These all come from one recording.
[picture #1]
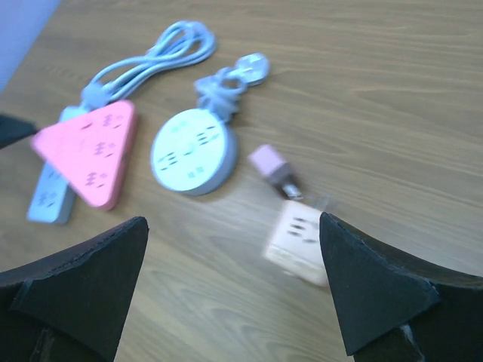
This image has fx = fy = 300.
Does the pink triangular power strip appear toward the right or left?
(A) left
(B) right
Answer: (A) left
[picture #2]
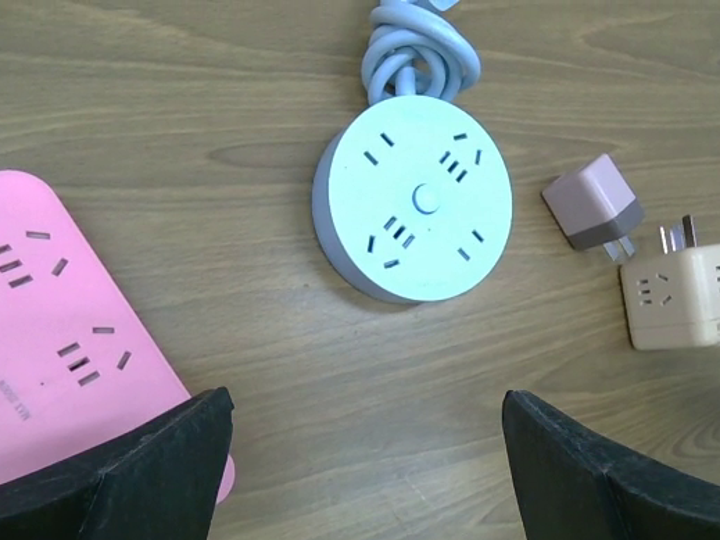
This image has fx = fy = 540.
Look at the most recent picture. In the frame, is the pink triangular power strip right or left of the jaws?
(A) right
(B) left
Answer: (B) left
